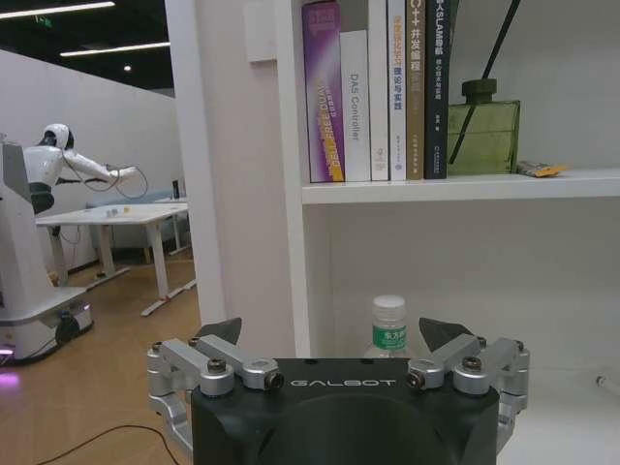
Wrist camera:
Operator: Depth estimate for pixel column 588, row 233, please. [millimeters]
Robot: about 598 millimeters
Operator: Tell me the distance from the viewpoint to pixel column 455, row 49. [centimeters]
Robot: about 57.5 centimeters
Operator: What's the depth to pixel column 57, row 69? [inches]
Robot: about 149.0 inches
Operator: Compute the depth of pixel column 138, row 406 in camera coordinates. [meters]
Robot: about 1.802 meters
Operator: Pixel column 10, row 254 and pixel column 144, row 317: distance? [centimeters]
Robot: about 96.5 centimeters
